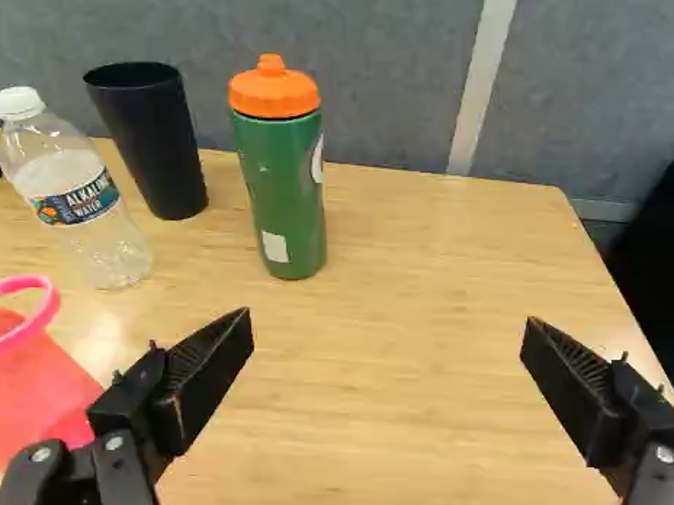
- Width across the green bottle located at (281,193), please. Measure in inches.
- 2.7 inches.
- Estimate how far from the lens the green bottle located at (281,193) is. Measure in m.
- 0.307 meters.
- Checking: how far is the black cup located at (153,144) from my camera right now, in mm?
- 369 millimeters.
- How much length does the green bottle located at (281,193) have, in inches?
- 8.5 inches.
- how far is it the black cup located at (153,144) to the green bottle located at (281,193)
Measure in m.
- 0.180 meters.
